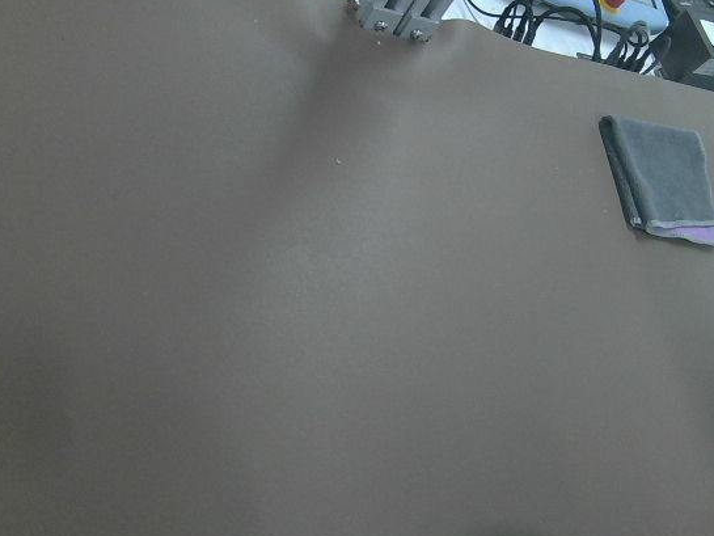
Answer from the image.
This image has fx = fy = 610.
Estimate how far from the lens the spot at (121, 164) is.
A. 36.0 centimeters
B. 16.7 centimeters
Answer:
A.
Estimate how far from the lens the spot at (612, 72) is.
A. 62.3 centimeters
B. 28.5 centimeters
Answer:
A.
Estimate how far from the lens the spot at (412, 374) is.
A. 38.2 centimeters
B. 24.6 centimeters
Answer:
A.
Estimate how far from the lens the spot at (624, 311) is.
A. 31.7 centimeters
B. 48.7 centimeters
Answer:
B.
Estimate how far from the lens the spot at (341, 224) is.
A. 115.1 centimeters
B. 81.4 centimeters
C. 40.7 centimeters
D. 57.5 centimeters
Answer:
C.
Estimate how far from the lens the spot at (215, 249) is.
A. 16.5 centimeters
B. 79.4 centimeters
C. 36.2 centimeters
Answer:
C.
